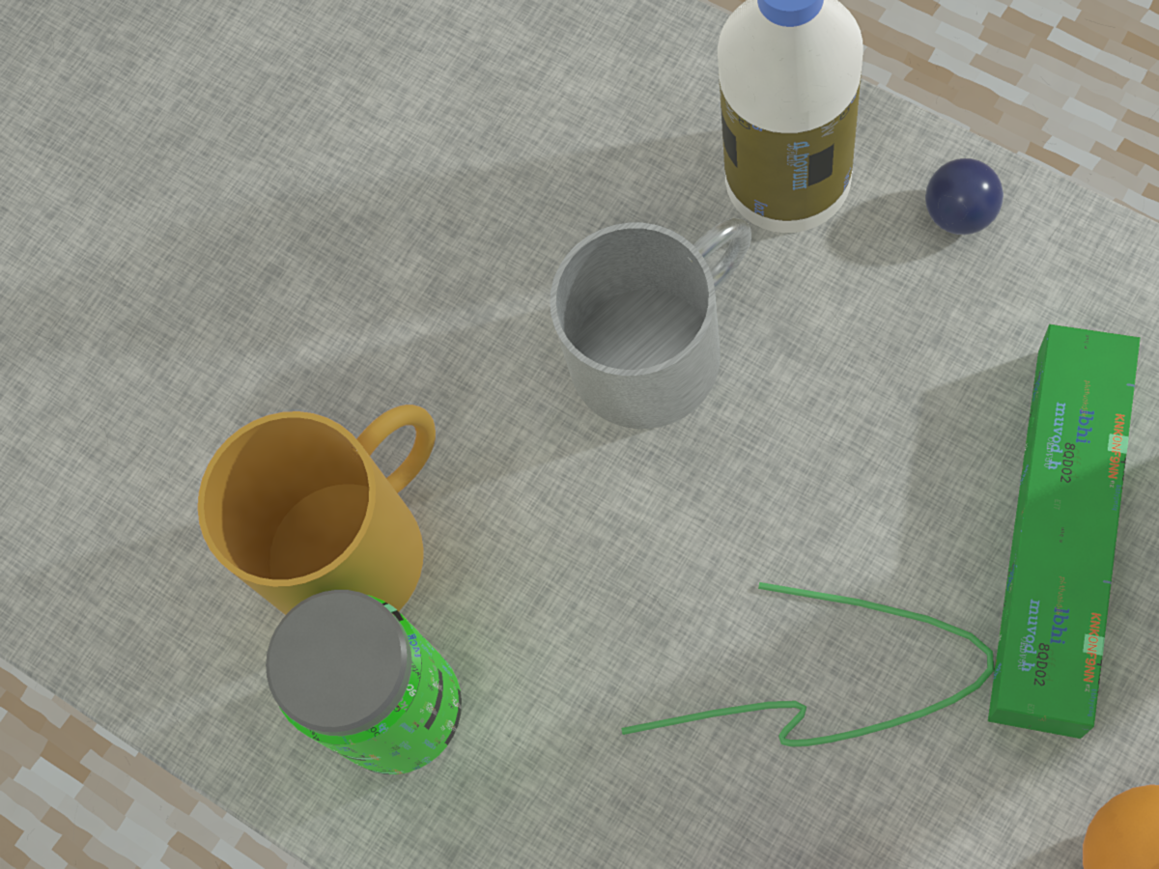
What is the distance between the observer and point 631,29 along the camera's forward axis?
38.38 inches

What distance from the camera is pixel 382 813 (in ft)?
2.793

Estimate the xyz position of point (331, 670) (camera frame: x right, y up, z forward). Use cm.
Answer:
(-10.7, -10.2, 74.3)

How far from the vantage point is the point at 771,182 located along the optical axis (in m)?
0.871

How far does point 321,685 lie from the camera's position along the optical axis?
74.2 centimetres

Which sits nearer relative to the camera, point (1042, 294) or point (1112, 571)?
point (1112, 571)

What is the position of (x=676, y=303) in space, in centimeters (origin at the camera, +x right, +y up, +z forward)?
(5.2, 7.0, 91.5)

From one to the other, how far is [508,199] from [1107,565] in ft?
1.221

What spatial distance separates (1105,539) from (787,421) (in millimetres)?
170

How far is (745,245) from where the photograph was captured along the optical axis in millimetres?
881

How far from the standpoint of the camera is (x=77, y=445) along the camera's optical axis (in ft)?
3.055

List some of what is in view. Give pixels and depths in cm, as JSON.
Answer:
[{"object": "box", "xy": [1065, 533], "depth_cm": 81.9}, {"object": "jar", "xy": [363, 682], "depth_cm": 74.0}]

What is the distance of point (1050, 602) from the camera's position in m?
0.809

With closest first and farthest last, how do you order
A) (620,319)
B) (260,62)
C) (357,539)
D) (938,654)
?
(357,539) < (938,654) < (620,319) < (260,62)

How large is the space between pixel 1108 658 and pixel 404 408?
0.362 m

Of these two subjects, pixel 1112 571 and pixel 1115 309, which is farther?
pixel 1115 309

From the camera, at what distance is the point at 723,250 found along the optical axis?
92.6 cm

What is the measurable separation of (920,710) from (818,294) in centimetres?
22.5
